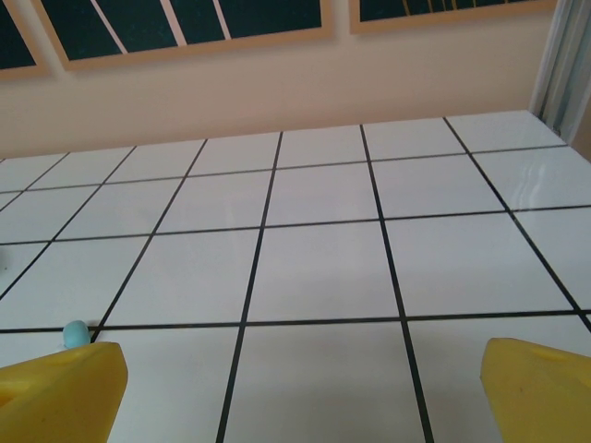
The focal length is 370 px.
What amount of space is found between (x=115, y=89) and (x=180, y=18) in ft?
0.41

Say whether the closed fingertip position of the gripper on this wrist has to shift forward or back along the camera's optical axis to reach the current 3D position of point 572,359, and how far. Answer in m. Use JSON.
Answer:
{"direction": "back", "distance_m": 0.018}

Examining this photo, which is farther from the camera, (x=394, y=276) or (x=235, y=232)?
(x=235, y=232)

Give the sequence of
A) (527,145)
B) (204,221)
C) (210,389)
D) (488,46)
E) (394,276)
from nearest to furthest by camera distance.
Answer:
(210,389) < (394,276) < (204,221) < (527,145) < (488,46)

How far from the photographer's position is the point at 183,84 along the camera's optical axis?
1.484ft

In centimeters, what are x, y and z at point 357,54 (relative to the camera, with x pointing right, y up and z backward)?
(7.3, 19.9, -42.4)

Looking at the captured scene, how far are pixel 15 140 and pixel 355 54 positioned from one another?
478 mm

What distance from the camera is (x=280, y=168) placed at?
390 millimetres

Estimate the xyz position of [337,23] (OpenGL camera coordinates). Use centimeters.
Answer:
(4.7, 22.6, -40.6)

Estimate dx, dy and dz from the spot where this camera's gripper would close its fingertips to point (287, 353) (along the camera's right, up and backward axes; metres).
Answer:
(-0.006, -0.040, -0.119)

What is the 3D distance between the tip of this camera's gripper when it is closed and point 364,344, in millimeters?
128

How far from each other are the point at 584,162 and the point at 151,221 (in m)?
0.40

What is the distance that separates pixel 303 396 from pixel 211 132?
0.39 metres

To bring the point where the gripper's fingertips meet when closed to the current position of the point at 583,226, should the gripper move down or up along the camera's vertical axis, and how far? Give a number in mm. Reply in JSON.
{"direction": "up", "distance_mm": 34}

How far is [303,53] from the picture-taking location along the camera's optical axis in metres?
0.43

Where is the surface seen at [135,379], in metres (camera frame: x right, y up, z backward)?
(-0.094, -0.091, -0.212)

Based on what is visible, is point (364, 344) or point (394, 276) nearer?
point (364, 344)

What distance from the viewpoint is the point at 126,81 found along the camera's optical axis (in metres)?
0.45

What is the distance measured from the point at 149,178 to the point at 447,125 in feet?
1.14

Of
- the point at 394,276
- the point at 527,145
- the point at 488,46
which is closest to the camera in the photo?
the point at 394,276

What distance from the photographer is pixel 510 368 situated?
82 millimetres

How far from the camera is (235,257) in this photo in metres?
0.28

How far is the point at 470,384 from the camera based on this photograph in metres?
0.18

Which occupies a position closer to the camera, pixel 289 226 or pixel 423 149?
pixel 289 226

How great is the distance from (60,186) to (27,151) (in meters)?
0.16

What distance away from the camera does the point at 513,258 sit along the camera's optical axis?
24.8cm

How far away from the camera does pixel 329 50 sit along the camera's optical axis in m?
0.42
